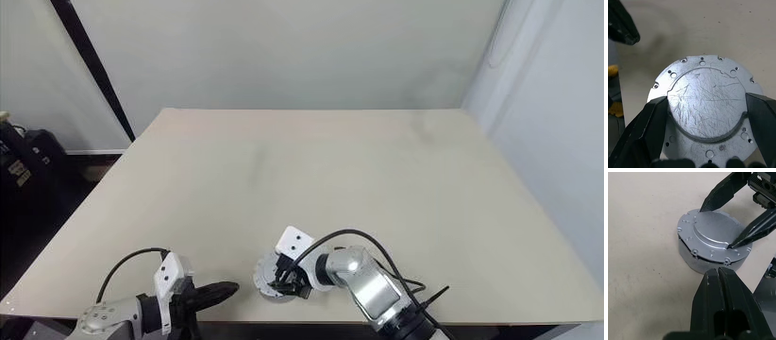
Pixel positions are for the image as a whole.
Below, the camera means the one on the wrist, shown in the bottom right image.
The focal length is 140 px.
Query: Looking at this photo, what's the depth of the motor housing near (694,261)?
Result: approximately 5.7 in
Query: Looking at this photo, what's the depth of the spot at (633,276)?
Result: approximately 5.8 in
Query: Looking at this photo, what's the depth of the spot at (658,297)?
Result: approximately 5.4 in
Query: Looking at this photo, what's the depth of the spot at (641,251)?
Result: approximately 6.6 in
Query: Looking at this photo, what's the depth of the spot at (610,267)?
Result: approximately 5.9 in
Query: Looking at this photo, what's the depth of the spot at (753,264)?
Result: approximately 6.7 in
